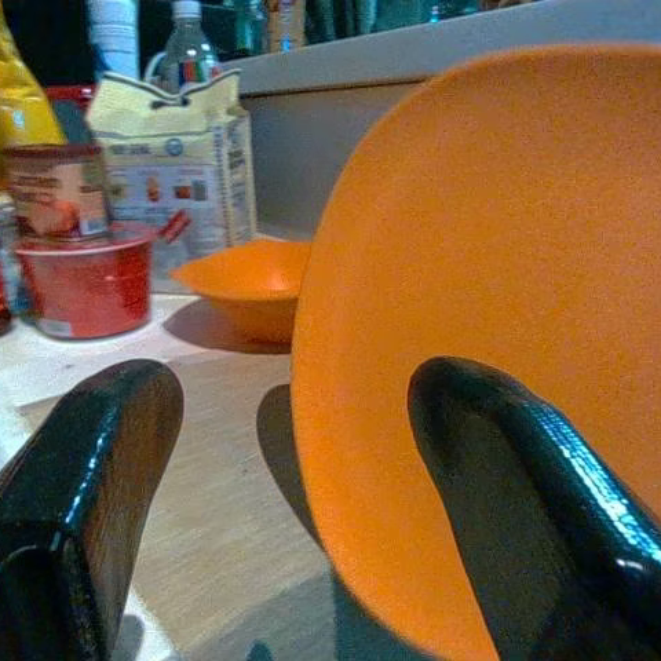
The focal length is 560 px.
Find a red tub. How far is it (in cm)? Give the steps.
Pixel: (90, 285)
Edges: (32, 293), (149, 273)
Size in pixels = √((149 - 32)² + (293 - 273)²) = 119 px
Actual size ≈ 10.4 cm
Depth = focal length × actual size / size in pixels = 560 × 10.4 / 119 = 48.9 cm
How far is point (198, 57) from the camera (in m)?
0.61
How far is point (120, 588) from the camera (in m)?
0.07
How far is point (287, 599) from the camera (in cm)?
22.7
